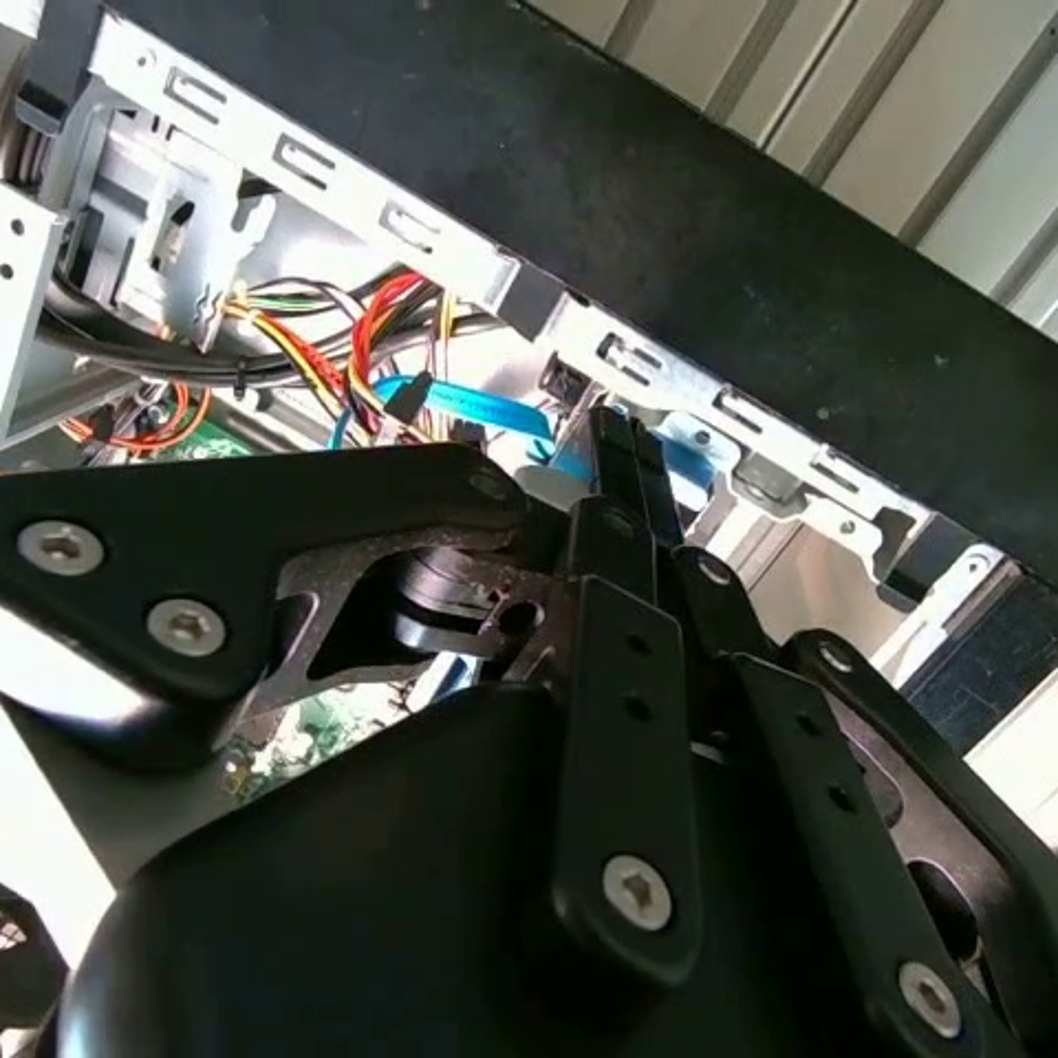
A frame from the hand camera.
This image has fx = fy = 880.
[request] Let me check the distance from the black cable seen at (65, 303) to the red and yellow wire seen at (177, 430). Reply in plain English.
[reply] I'd say 10.6 cm.
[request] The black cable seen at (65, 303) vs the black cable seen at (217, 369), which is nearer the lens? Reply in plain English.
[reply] That would be the black cable seen at (65, 303).
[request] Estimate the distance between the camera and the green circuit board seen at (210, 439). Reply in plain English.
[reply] The green circuit board seen at (210, 439) sits about 35.2 cm away.
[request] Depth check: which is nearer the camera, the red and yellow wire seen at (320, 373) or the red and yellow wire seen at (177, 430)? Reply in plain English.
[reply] The red and yellow wire seen at (320, 373) is the nearer one.
